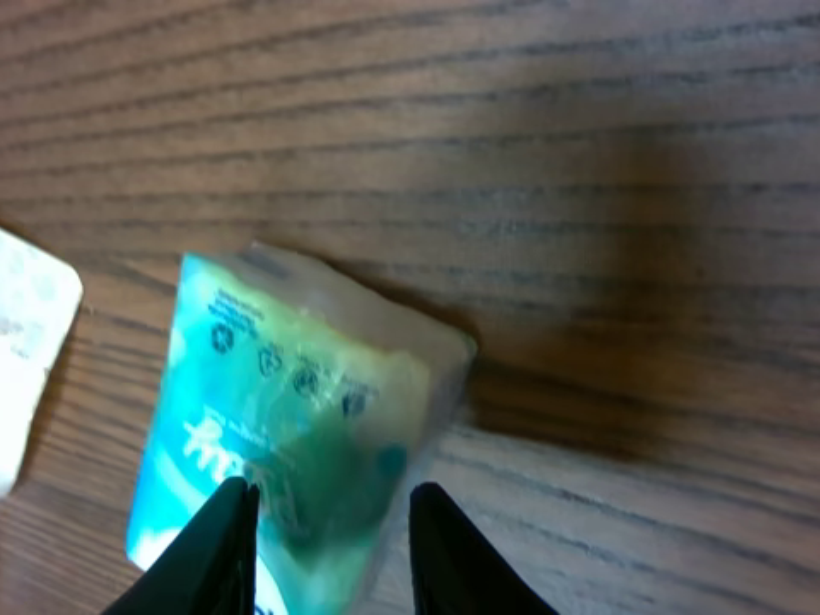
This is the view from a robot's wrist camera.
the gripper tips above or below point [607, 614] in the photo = above
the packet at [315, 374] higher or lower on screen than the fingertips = higher
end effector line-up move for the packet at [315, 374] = left 0.5 cm, up 2.4 cm
